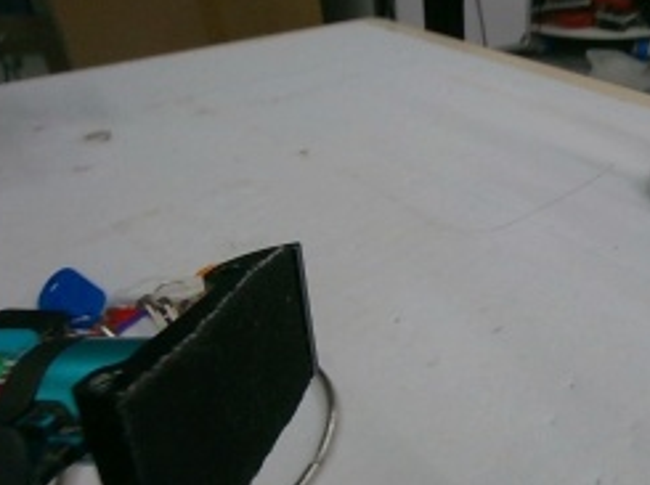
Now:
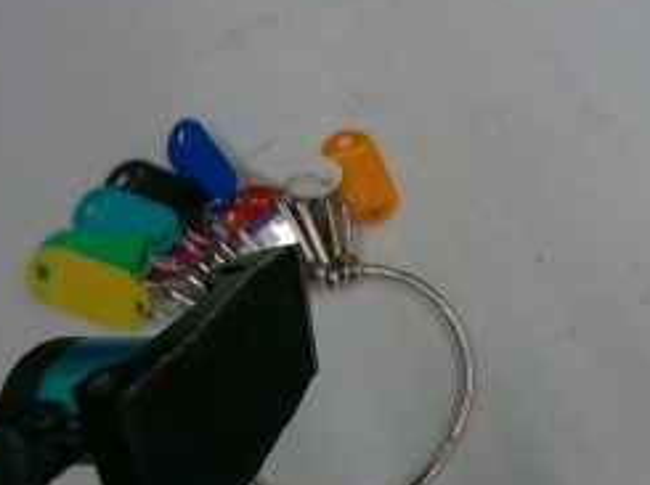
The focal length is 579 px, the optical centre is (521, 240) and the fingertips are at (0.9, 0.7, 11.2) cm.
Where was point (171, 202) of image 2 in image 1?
[31, 326]
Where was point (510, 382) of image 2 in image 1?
[376, 409]
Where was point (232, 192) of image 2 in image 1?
[98, 309]
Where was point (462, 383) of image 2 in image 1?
[328, 417]
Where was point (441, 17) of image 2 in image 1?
[305, 191]
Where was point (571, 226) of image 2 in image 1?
[424, 294]
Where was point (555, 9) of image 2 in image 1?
[399, 175]
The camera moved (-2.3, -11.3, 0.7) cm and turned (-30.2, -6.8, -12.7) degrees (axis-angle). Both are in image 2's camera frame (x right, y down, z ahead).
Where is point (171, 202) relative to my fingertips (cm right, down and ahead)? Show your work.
In image 1: (31, 326)
Lens distortion: small
Without the rotation = (31, 326) rotated by (30.2, 6.8, 12.7) degrees = (121, -92)
Shift in y = -92 - 202 = -294 px
Pixels from centre = -92 - 240 = -332 px
Depth = (focal length * move down - pixels from centre * move ahead) / shift = (579 * (-11.3) - (-332) * 0.7) / (-294) = (-6542.7 - (-232.4)) / (-294) = -6310.3 / (-294) = 21.5 cm
Right of the camera = (x - centre x) * depth / focal length = (171 - 521) * 21.5 / 579 = -13.0 cm
Down from the camera = (y - centre y) * depth / focal length = (202 - 240) * 21.5 / 579 = -1.4 cm
Offset = (right, down, depth) - fingertips = (-13.0, -1.4, 21.5) - (0.9, 0.7, 11.2) = (-13.9, -2.1, 10.3) cm
Between the fingers? no
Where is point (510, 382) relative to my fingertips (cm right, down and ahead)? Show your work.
In image 1: (376, 409)
Lens distortion: small
Without the rotation = (376, 409) rotated by (30.2, 6.8, 12.7) degrees = (449, 70)
Shift in y = 70 - 382 = -312 px
Pixels from centre = 70 - 240 = -170 px
Depth = (focal length * move down - pixels from centre * move ahead) / shift = (579 * (-11.3) - (-170) * 0.7) / (-312) = (-6542.7 - (-119)) / (-312) = -6423.7 / (-312) = 20.6 cm
Right of the camera = (x - centre x) * depth / focal length = (510 - 521) * 20.6 / 579 = -0.4 cm
Down from the camera = (y - centre y) * depth / focal length = (382 - 240) * 20.6 / 579 = 5.1 cm
Offset = (right, down, depth) - fingertips = (-0.4, 5.1, 20.6) - (0.9, 0.7, 11.2) = (-1.3, 4.4, 9.4) cm
Between the fingers? no
